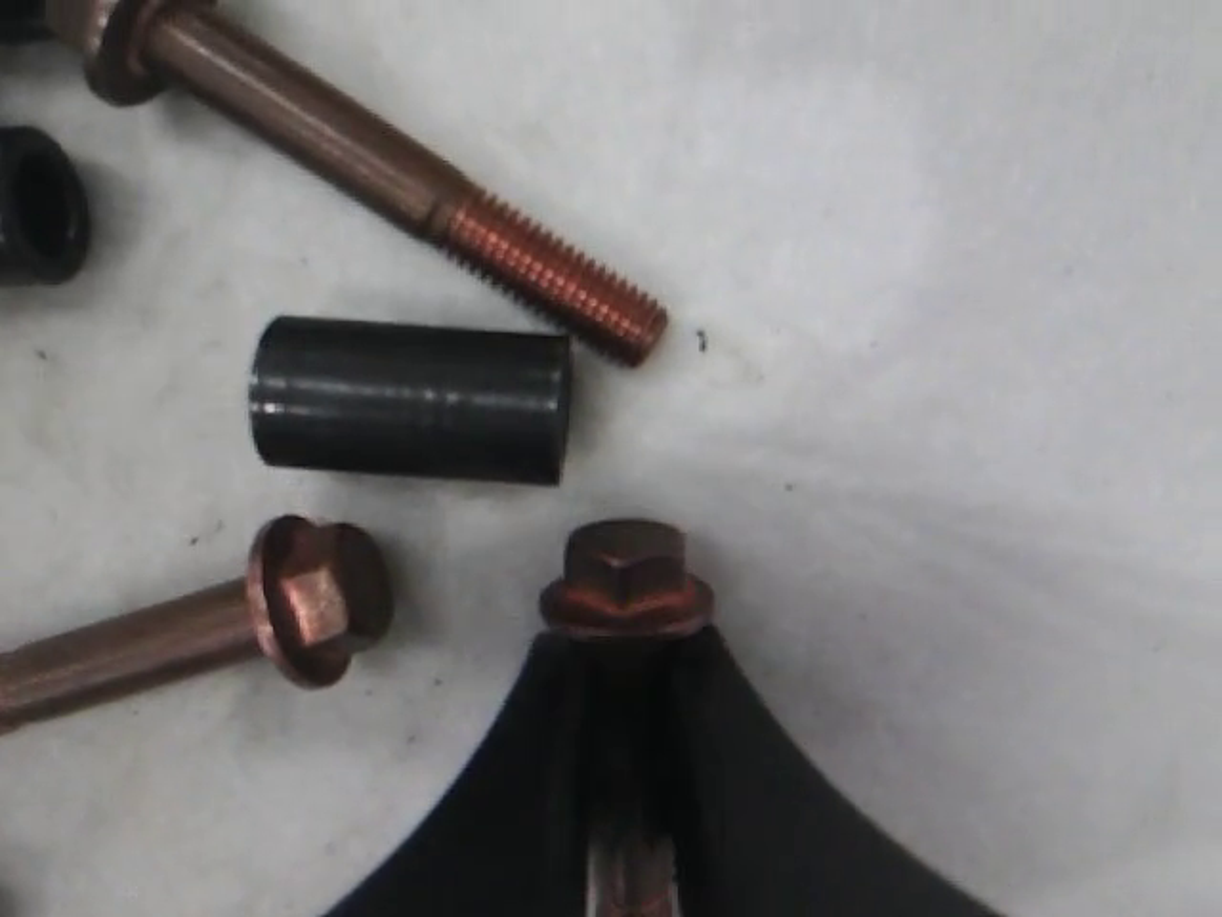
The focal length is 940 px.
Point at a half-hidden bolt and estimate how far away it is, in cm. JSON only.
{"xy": [629, 575], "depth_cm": 10.1}
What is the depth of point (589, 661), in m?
0.104
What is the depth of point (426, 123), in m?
0.108
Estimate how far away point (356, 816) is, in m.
0.119
